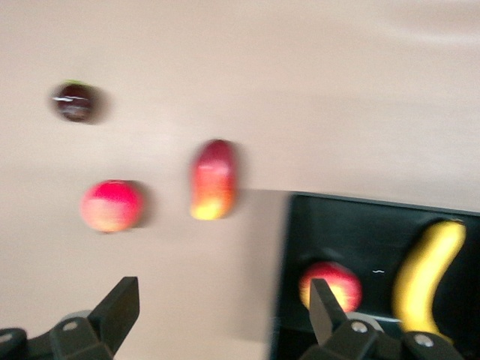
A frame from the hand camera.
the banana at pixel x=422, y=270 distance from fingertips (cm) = 35.3
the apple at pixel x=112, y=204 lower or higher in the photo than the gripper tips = higher
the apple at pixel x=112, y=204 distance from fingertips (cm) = 31.2
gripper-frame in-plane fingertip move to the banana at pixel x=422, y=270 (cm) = 25.8 to the right; 7.8 down
